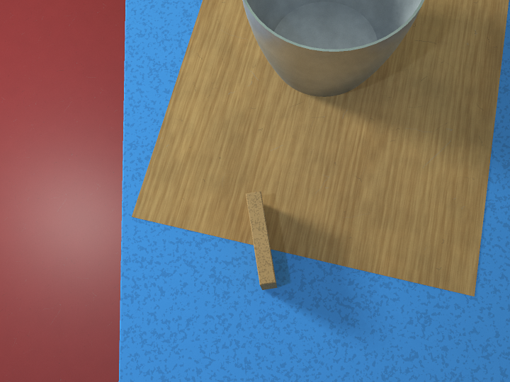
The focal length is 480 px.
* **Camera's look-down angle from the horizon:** 72 degrees
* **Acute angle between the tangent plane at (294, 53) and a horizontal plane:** 87 degrees
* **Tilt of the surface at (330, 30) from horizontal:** 0 degrees
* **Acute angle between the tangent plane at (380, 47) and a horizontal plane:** 87 degrees
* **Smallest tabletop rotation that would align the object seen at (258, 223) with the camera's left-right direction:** 81 degrees
